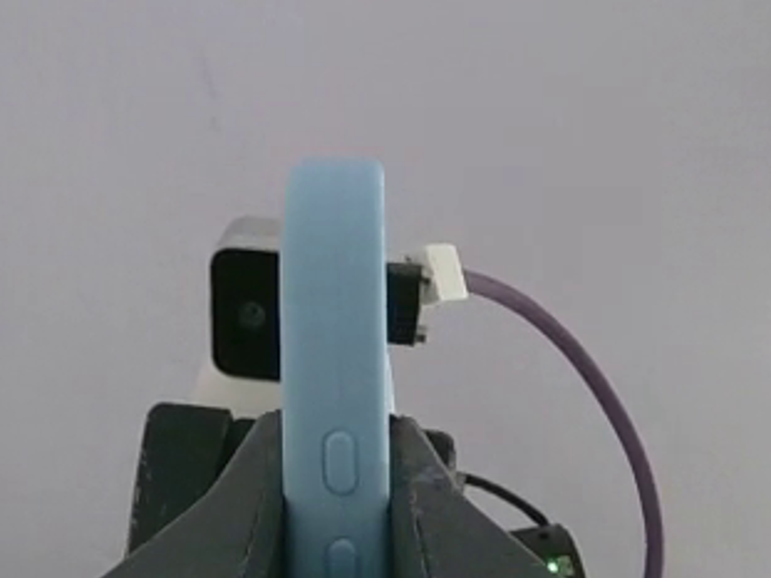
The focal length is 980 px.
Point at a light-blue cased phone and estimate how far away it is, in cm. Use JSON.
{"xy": [330, 244], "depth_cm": 10.6}
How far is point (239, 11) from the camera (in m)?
0.815
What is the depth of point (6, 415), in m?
0.810
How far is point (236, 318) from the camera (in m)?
0.279
